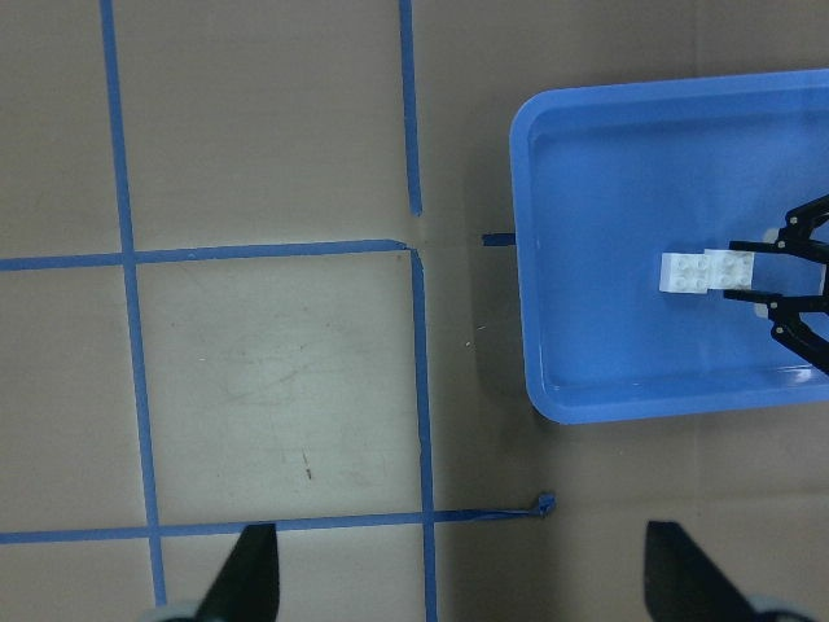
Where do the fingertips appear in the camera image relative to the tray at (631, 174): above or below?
Below
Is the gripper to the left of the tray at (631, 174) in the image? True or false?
True
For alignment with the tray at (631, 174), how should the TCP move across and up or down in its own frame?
Right: 166 millimetres / up: 137 millimetres
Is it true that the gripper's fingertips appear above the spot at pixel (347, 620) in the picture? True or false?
True
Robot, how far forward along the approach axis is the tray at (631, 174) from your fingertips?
357 millimetres
